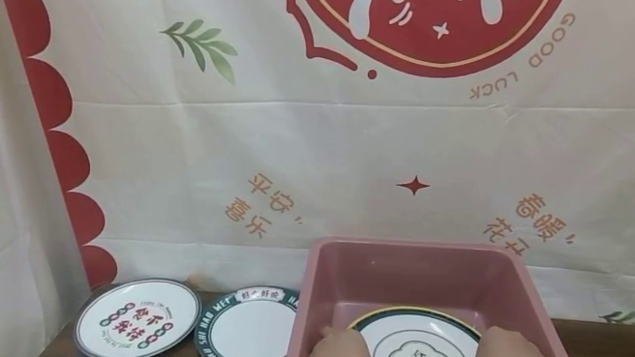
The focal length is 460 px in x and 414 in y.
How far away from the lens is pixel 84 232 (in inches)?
27.95

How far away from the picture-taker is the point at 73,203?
0.681 meters

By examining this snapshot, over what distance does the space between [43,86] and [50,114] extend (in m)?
0.043

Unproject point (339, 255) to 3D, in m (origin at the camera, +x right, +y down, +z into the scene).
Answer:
(0.032, 0.131, 0.699)

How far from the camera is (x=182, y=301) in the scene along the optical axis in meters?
0.716

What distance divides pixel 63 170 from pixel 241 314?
0.515 meters

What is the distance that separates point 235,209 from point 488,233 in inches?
14.58

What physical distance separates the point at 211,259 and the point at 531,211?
481 mm

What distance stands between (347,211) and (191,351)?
1.015ft

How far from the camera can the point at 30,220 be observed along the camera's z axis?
1.953 ft

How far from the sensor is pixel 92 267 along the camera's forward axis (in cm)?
74.1

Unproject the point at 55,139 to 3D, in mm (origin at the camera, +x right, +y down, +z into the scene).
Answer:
(-364, -61, 630)

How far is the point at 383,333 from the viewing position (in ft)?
2.012

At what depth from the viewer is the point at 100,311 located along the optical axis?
2.271ft

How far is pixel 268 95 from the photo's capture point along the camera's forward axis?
59.2 cm

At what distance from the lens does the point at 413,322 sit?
62.9cm

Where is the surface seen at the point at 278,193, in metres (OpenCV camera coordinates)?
(-0.058, 0.025, 0.668)

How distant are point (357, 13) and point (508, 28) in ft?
0.557
